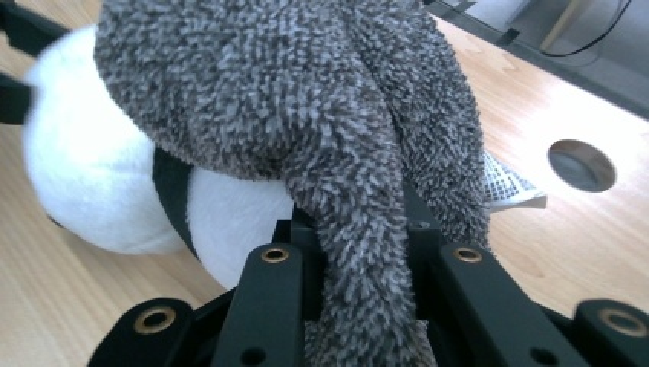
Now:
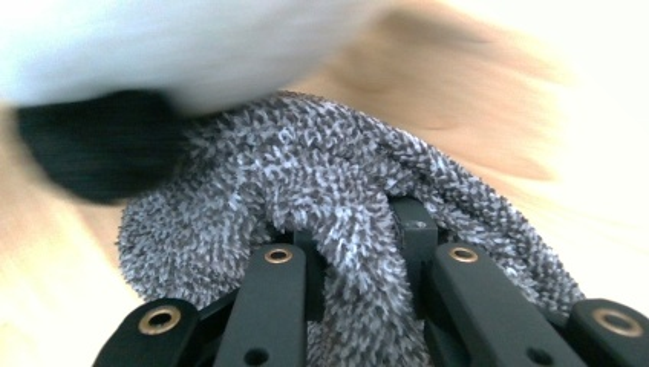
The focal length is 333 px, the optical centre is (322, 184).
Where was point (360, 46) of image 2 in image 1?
hidden
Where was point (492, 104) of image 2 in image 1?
hidden
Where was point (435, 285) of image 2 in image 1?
on the gripper
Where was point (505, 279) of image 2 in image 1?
on the gripper
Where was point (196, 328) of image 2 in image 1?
on the gripper
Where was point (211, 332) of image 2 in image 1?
on the gripper
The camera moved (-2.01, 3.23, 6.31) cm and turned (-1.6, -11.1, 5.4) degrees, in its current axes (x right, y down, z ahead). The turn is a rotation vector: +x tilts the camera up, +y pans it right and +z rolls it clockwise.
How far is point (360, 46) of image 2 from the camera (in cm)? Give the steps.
Match in image 1: hidden, so can't triangulate
Estimated depth ≈ 20.9 cm
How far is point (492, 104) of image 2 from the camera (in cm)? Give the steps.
Match in image 1: hidden, so can't triangulate
Estimated depth ≈ 16.8 cm
